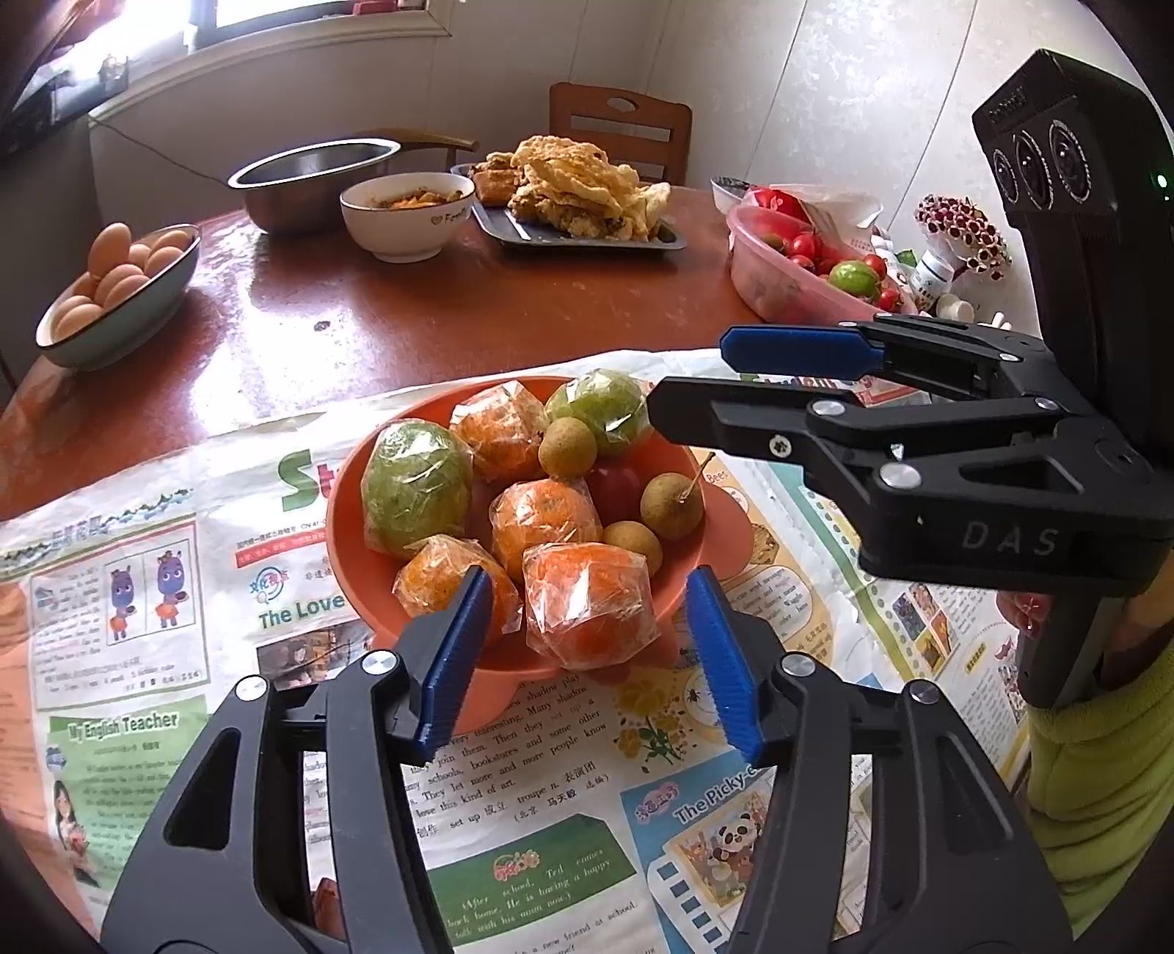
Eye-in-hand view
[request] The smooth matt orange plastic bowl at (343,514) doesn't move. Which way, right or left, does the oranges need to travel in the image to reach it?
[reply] Left.
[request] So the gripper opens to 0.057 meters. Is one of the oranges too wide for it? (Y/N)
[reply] N.
